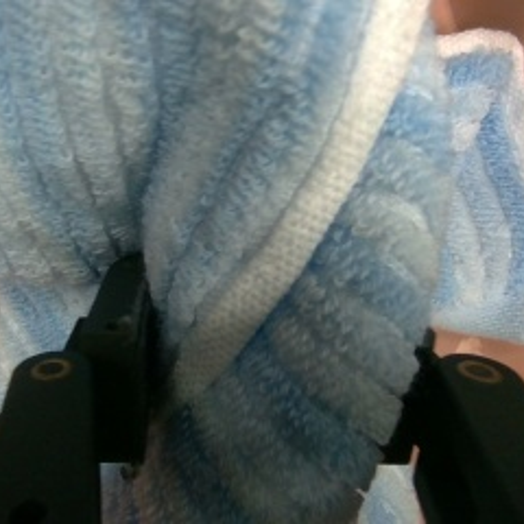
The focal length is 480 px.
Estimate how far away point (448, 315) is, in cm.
10.7
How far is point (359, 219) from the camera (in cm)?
7.0
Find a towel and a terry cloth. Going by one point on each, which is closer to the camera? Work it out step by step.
Towel: at (505, 282), depth ≈ 11.7 cm
Terry cloth: at (57, 136), depth ≈ 8.1 cm
Compare the depths: 8.1 < 11.7
Answer: terry cloth
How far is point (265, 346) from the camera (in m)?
0.08
